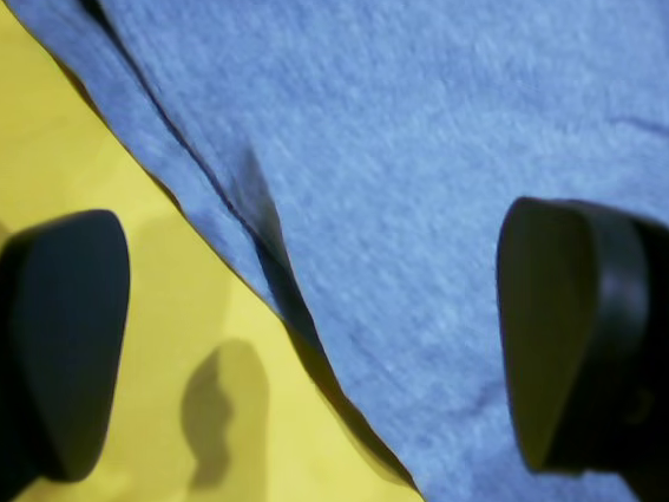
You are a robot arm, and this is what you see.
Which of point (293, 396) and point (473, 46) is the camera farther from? Point (473, 46) is further away.
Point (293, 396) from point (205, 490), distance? They're about 1.5in apart.
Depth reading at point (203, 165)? The camera is 7.9in from point (203, 165).
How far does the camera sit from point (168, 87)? Roughly 7.8in from the viewpoint.
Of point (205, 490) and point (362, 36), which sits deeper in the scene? Farther: point (362, 36)
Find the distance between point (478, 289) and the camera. Somewhere near 8.9in.
